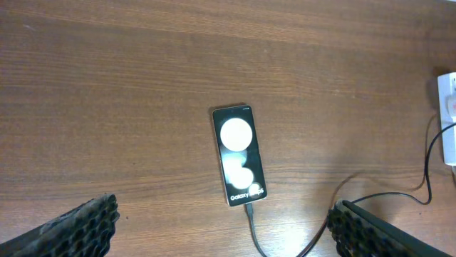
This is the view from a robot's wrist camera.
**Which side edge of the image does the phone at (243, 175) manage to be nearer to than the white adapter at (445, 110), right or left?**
left

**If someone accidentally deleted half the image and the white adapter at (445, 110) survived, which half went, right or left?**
left

